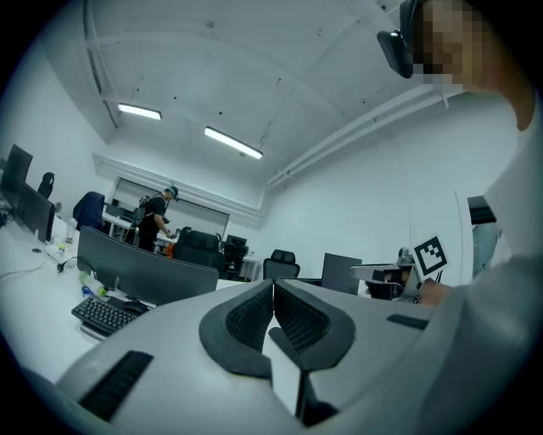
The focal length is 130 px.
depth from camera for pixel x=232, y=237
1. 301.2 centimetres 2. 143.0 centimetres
1
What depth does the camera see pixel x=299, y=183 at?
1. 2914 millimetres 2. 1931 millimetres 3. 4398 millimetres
1
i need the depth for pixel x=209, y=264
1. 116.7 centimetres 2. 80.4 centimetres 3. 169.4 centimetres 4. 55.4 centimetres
1
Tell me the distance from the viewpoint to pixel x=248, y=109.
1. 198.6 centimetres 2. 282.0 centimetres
1
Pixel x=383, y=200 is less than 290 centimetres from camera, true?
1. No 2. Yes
2
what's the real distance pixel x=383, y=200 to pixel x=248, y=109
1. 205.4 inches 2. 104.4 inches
2
